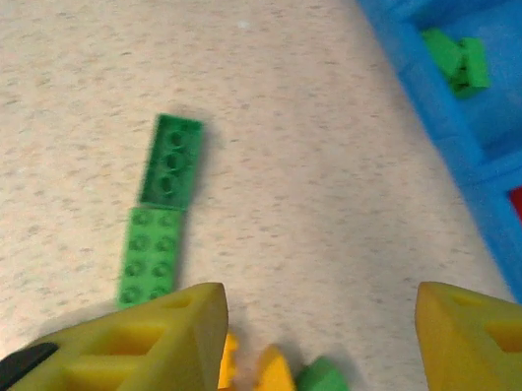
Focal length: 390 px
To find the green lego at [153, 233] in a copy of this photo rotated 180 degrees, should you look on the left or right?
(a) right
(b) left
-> (a)
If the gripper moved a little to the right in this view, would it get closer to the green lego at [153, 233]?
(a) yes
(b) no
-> (b)
